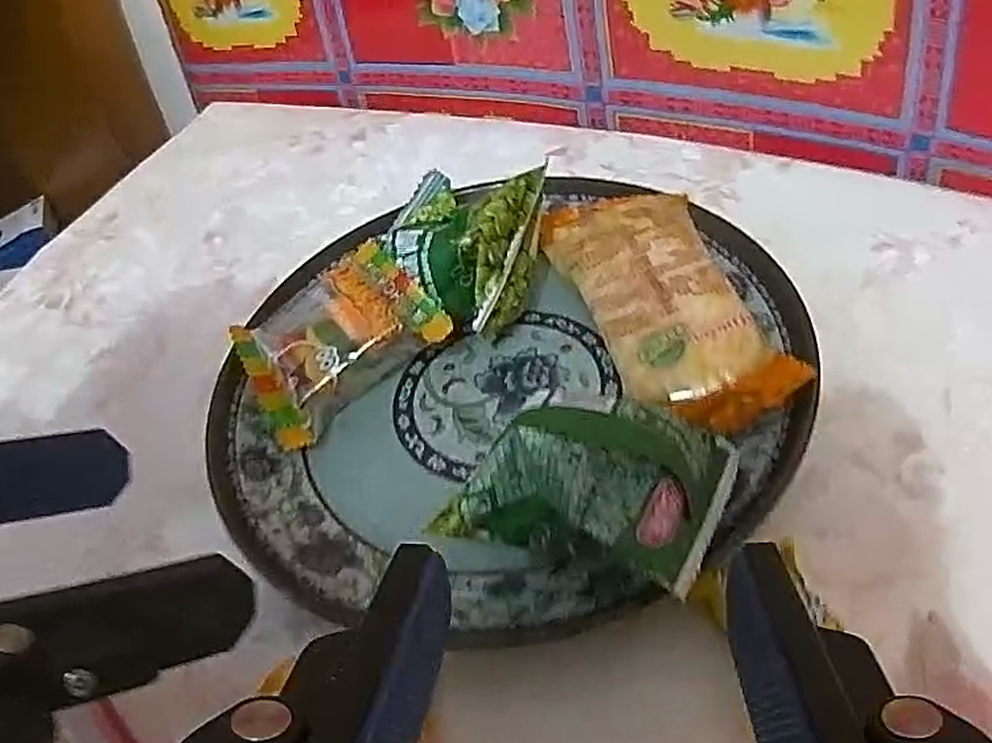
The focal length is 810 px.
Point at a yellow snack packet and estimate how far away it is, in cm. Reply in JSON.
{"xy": [690, 347], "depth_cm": 21.1}
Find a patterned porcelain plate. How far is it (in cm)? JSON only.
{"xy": [315, 520], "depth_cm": 20.6}
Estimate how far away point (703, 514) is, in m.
0.174
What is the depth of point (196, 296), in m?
0.295
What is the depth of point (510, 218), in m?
0.240
